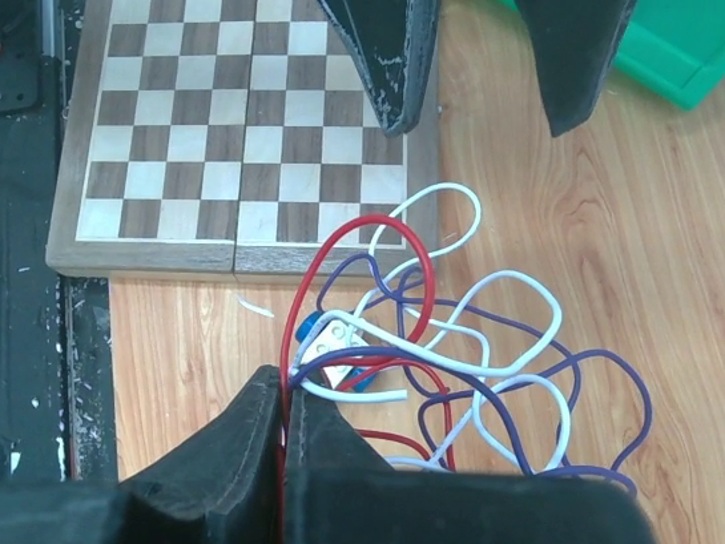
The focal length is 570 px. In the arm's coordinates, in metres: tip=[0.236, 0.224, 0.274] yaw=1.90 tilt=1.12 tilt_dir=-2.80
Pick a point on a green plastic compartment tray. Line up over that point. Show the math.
Green plastic compartment tray: at (688, 39)
Spot straight below the gripper: (309, 429)
Gap right in the picture ≈ 0.265 m
Gap up in the picture ≈ 0.260 m
Picture right, in the arm's axes = (cos(yaw), sin(yaw)) = (cos(1.90), sin(1.90)) = (-0.323, 0.946)
Picture up, in the arm's axes = (-sin(yaw), cos(yaw)) = (-0.946, -0.323)
Move = gap right × picture right + gap up × picture up = 0.265 × (-0.323, 0.946) + 0.260 × (-0.946, -0.323) = (-0.332, 0.167) m
New position = tip + move = (0.236, 0.224) + (-0.332, 0.167) = (-0.096, 0.391) m
Length of the move = √((-0.332)² + 0.167²) = 0.372 m
Already lined up (within 0.02 m)? 0.372 ≥ 0.02, so no
